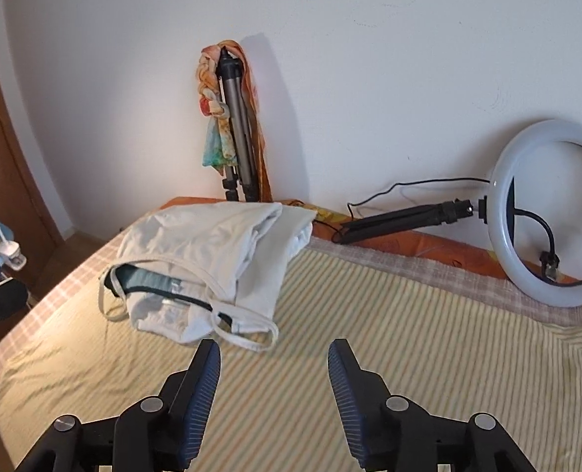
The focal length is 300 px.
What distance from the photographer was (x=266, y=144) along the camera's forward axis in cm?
52.5

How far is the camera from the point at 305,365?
295mm

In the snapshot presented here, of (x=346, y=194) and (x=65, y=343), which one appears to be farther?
(x=346, y=194)

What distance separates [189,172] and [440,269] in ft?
1.831

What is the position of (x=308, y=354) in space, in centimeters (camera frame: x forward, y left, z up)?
(30.4, -1.9, -12.4)

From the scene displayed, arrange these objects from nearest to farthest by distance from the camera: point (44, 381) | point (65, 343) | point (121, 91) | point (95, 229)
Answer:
point (44, 381)
point (65, 343)
point (121, 91)
point (95, 229)

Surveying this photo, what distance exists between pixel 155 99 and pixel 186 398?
2.262ft

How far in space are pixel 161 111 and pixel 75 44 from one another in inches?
18.47

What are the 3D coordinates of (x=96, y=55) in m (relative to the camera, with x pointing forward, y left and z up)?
(0.603, 0.511, 0.513)

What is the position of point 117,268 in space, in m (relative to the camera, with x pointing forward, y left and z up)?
(0.404, 0.259, -0.044)

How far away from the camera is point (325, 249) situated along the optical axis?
0.449 meters

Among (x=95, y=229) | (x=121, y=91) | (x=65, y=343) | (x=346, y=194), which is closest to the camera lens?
(x=65, y=343)

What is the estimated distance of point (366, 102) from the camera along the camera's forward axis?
15.68 inches

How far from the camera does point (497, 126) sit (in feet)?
1.030

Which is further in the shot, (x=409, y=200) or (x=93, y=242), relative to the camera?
(x=93, y=242)

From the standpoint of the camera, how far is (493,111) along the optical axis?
307 mm

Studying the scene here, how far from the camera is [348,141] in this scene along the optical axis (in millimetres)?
449

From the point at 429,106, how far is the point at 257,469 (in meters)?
0.456

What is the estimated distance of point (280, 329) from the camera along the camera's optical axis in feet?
1.108

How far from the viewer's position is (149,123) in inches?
25.53

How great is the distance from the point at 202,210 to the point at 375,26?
37.7cm

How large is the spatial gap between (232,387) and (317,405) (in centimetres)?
8.9

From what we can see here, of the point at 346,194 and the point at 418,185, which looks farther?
the point at 346,194
